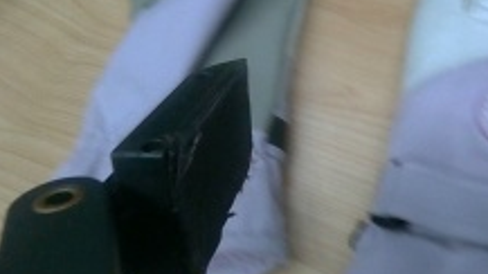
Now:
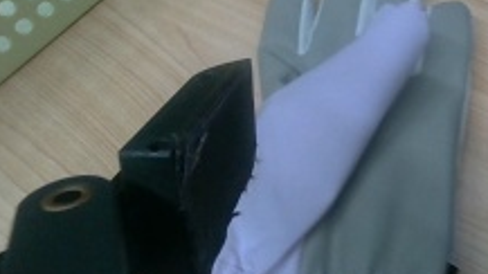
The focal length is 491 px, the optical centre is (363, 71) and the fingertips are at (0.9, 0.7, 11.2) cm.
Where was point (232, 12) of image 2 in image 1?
out of view
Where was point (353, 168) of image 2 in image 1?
[199, 59]
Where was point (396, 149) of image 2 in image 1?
[236, 44]
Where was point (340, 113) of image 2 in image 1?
[187, 19]
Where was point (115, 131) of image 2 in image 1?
[10, 74]
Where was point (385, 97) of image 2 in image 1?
[219, 2]
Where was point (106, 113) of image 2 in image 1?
[1, 62]
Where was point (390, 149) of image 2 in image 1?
[230, 44]
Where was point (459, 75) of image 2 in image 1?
out of view
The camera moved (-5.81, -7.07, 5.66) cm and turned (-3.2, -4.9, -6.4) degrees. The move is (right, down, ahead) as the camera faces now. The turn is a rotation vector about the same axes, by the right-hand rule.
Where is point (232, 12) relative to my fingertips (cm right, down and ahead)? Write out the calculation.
Match in image 1: out of view, so can't triangulate
Depth ~ 30.5 cm
Right of the camera = (x - centre x) * depth / focal length = (232 - 363) * 30.5 / 491 = -8.1 cm
Down from the camera = (y - centre y) * depth / focal length = (12 - 71) * 30.5 / 491 = -3.7 cm
From the fingertips = (right, down, depth) - fingertips = (-8.1, -3.7, 30.5) - (0.9, 0.7, 11.2) = (-9.0, -4.4, 19.3) cm
Is that point where the fingertips would close? no
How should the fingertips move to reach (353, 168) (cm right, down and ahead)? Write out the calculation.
Match in image 1: (199, 59)
Lens distortion: small
Corrected for the turn = (199, 59) rotated by (3.2, 4.9, 6.4) degrees = (248, 17)
Disparity in y = 17 - 168 = -151 px
Pixels from centre = 17 - 71 = -54 px
Depth = (focal length * move down - pixels from centre * move ahead) / disparity = (491 * (-7.07) - (-54) * 5.66) / (-151) = (-3471.37 - (-305.64)) / (-151) = -3165.73 / (-151) = 21.0 cm
Right of the camera = (x - centre x) * depth / focal length = (353 - 363) * 21.0 / 491 = -0.4 cm
Down from the camera = (y - centre y) * depth / focal length = (168 - 71) * 21.0 / 491 = 4.1 cm
From the fingertips = (right, down, depth) - fingertips = (-0.4, 4.1, 21.0) - (0.9, 0.7, 11.2) = (-1.3, 3.4, 9.8) cm
Is that point where the fingertips would close? no
